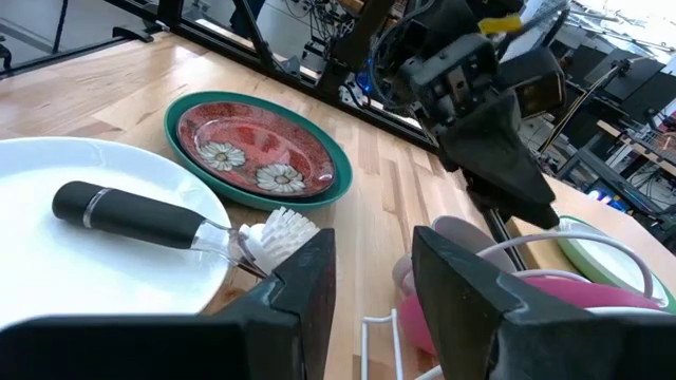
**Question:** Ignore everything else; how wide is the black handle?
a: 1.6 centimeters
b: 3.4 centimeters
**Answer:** b

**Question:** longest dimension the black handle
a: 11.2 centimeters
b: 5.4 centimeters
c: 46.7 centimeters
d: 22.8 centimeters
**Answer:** a

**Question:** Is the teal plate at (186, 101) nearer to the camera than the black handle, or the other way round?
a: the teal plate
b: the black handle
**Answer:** b

